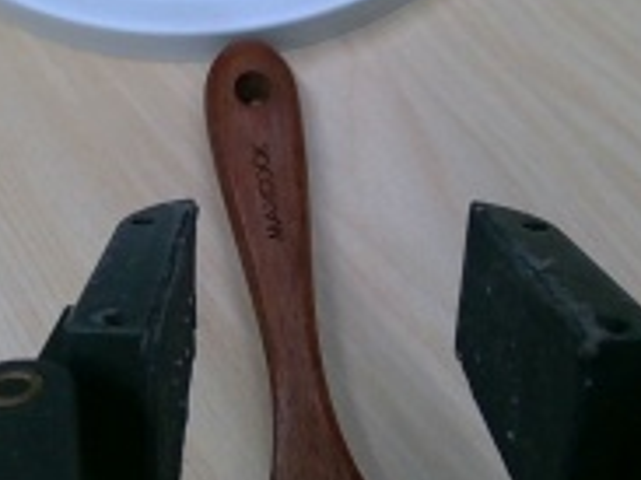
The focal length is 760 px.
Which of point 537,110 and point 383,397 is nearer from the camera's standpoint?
point 383,397

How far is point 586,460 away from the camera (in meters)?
0.075

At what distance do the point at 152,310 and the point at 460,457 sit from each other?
115 mm

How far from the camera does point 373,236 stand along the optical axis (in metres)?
0.188

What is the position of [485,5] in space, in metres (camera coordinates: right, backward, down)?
(0.045, -0.213, -0.065)

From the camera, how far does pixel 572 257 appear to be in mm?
87

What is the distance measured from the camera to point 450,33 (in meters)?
0.209

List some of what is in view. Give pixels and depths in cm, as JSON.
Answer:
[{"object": "handle", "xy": [285, 292], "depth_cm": 17.0}]

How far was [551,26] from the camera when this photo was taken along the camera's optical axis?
0.211 meters

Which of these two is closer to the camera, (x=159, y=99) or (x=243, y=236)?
(x=243, y=236)

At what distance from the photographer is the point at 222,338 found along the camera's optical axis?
0.582 feet

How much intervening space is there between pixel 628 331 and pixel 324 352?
0.361 feet

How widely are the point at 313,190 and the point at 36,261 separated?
7.0 centimetres

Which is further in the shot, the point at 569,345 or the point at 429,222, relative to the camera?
the point at 429,222

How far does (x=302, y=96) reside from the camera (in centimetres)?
20.0

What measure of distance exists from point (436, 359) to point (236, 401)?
1.83 inches

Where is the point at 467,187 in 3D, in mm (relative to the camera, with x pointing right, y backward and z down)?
(36, -193, -13)

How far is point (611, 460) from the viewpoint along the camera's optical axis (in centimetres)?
7.5
